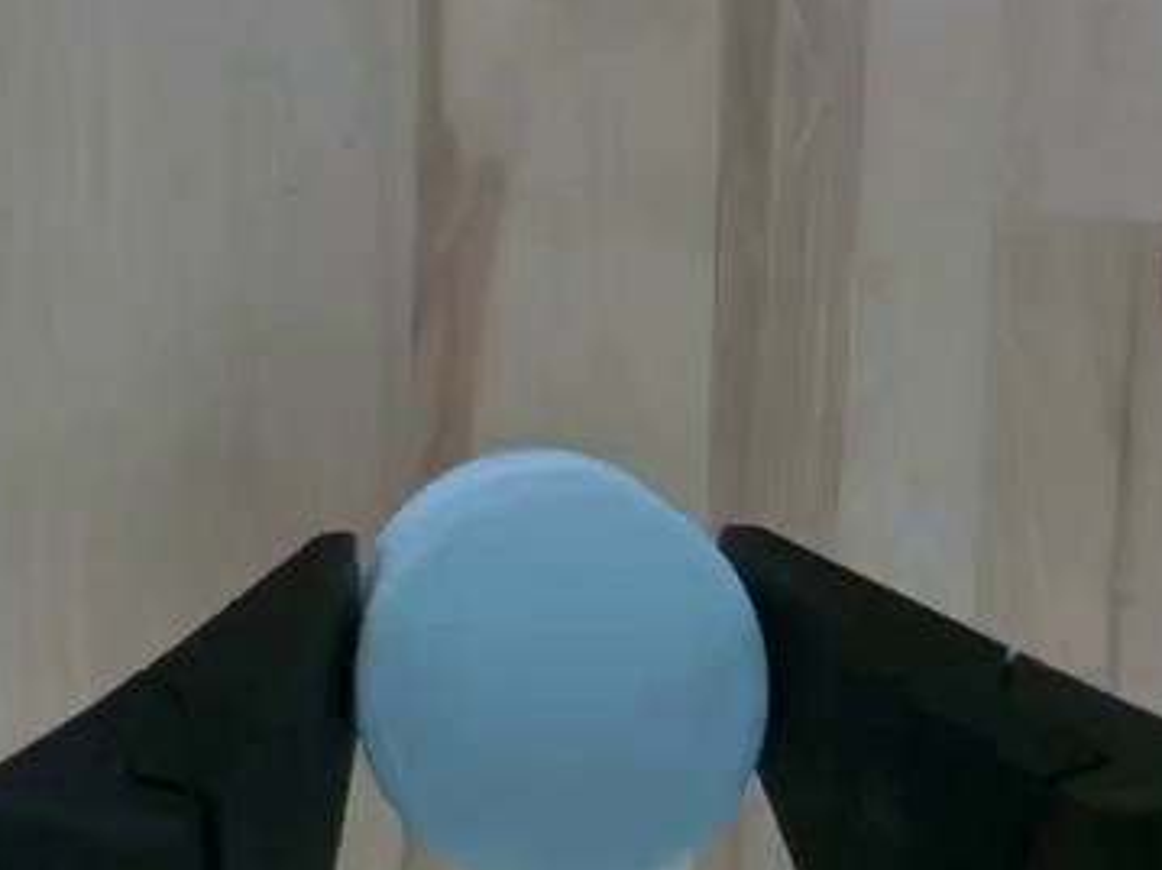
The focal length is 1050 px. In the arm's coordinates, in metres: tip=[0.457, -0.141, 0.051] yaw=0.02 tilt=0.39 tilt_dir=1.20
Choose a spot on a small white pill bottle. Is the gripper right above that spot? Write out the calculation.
Small white pill bottle: at (561, 667)
Spot straight below the gripper: (532, 561)
Gap right in the image ≈ -0.003 m
Gap up in the image ≈ -0.004 m
Image right, in the arm's axes = (cos(yaw), sin(yaw)) = (cos(0.02), sin(0.02)) = (1.000, 0.020)
Image up, in the arm's axes = (-sin(yaw), cos(yaw)) = (-0.020, 1.000)
Move = gap right * image right + gap up * image up = -0.003 * (1.000, 0.020) + (-0.004) * (-0.020, 1.000) = (-0.003, -0.004) m
Target = tip + move = (0.457, -0.141) + (-0.003, -0.004) = (0.454, -0.145) m
Length of the move = sqrt((-0.003)^2 + (-0.004)^2) = 0.005 m
Lined up (within 0.02 m)? 0.005 < 0.02, so yes
